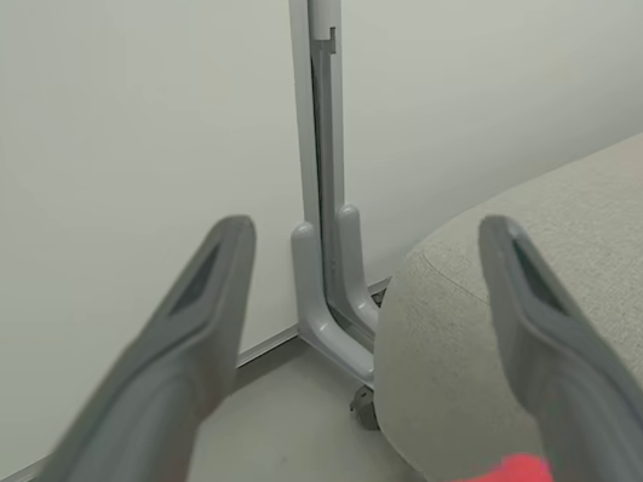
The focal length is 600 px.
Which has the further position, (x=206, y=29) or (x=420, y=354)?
(x=206, y=29)

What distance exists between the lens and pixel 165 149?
0.680m

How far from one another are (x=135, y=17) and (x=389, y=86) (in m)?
0.371

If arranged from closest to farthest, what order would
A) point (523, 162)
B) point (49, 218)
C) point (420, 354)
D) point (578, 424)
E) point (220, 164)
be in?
point (578, 424)
point (420, 354)
point (49, 218)
point (220, 164)
point (523, 162)

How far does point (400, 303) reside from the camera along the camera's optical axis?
0.595 m

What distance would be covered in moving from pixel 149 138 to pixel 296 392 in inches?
17.49

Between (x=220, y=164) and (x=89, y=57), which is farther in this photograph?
(x=220, y=164)

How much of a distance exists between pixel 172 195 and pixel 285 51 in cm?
21.9

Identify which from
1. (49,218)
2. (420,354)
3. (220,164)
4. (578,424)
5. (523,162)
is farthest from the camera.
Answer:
(523,162)

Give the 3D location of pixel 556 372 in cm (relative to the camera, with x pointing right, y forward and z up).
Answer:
(2.8, 7.1, -1.6)

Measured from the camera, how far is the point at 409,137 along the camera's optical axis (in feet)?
2.977

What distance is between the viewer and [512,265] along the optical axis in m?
0.088

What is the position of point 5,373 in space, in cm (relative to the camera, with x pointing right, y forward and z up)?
(-33.2, 67.2, -13.9)

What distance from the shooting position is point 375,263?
38.41 inches

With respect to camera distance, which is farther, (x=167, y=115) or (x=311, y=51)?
(x=311, y=51)

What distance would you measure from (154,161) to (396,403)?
371 mm

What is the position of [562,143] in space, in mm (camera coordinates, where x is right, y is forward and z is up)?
(506, 1190, 203)

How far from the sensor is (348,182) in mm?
868

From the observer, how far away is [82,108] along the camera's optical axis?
0.609m

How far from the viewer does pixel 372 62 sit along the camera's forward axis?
2.644ft

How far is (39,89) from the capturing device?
1.899 feet

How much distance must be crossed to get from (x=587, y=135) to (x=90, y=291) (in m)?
1.040

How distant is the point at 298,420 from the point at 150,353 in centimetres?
81.7
